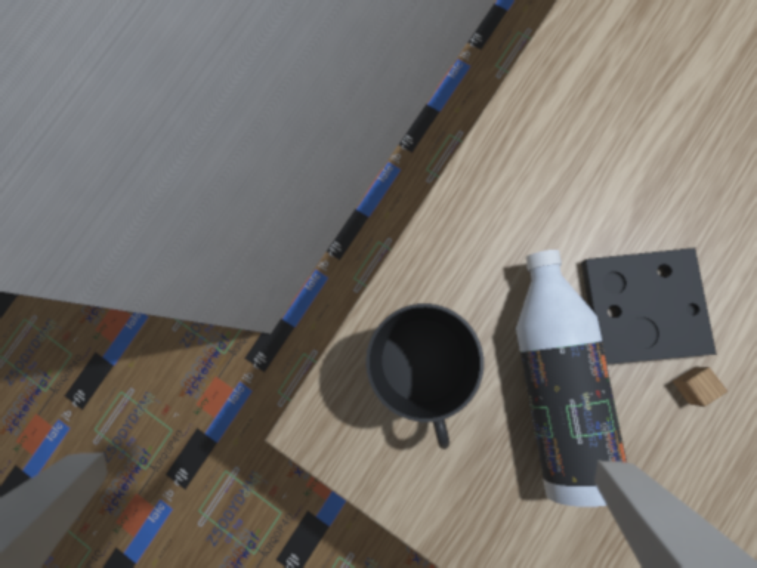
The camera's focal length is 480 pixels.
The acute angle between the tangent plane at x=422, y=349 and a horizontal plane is 0 degrees.
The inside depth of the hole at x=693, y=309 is 0.7 centimeters.
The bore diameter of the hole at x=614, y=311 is 1.3 centimeters.
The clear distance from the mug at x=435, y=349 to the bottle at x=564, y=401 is 4.5 centimeters.
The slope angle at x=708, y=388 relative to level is 0 degrees.
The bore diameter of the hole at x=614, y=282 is 2.2 centimeters.
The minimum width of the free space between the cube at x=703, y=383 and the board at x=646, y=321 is 1.0 centimeters.
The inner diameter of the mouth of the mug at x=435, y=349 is 8.3 centimeters.
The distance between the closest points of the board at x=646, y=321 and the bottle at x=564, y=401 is 1.1 centimeters.
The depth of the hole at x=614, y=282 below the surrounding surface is 0.5 centimeters.
